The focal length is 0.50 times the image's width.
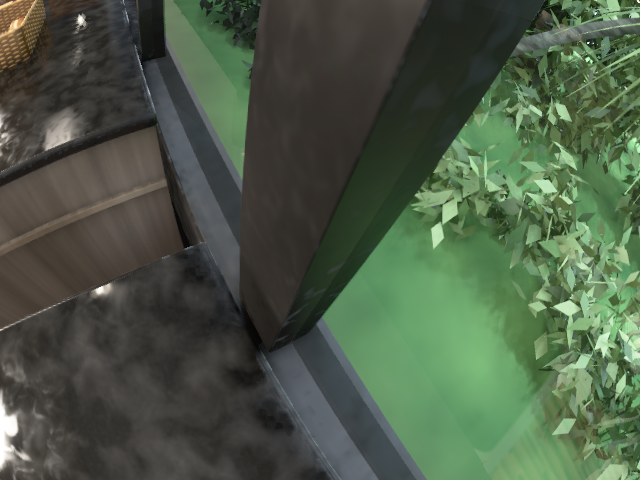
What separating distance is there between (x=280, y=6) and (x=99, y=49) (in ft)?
2.406

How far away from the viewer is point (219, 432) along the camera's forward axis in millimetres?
276

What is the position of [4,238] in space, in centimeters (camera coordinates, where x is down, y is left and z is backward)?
(-0.3, 66.2, -44.3)

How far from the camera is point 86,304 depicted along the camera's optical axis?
30.2 cm

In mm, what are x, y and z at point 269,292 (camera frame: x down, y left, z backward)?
(61, 59, -370)

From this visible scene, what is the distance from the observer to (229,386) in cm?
30.4

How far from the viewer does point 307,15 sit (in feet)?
0.428

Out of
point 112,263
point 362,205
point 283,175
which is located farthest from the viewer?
point 112,263

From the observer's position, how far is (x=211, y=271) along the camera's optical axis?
14.34 inches

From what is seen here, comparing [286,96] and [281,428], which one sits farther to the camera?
[281,428]

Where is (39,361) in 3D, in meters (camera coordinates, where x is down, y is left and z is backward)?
(0.139, 0.322, -0.251)

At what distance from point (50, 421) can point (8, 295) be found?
62.4cm

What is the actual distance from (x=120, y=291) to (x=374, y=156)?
1.071 ft

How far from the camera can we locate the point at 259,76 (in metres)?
0.196

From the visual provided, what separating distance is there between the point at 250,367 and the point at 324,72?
0.291 metres

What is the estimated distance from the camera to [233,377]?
0.310 m

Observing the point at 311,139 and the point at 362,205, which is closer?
the point at 311,139

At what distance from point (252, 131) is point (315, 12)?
0.418ft

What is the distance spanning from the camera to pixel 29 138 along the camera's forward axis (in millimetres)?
389

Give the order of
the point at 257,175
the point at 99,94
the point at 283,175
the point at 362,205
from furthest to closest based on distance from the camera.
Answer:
the point at 99,94
the point at 257,175
the point at 283,175
the point at 362,205

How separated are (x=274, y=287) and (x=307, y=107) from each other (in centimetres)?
22.2

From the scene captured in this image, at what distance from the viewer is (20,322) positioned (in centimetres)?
26.2

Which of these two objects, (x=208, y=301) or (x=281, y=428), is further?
(x=208, y=301)
